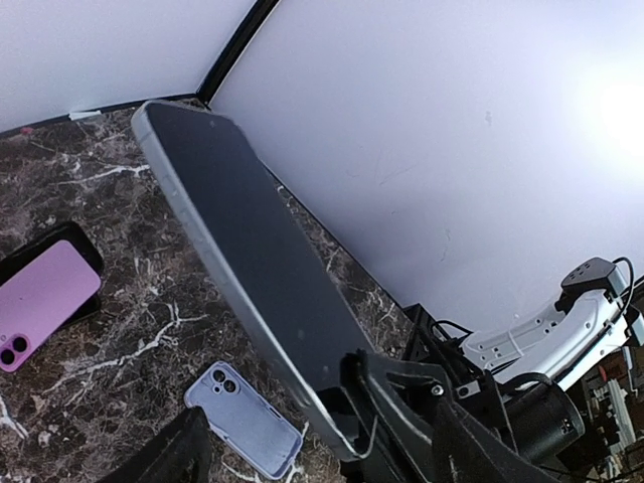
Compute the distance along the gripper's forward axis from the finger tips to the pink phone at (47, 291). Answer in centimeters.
16.3
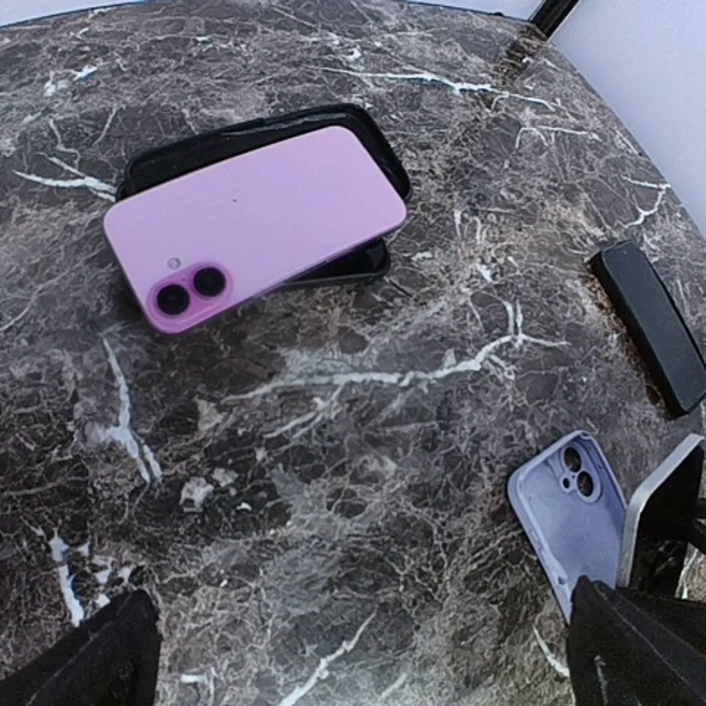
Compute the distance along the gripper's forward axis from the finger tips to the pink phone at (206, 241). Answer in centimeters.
15.6
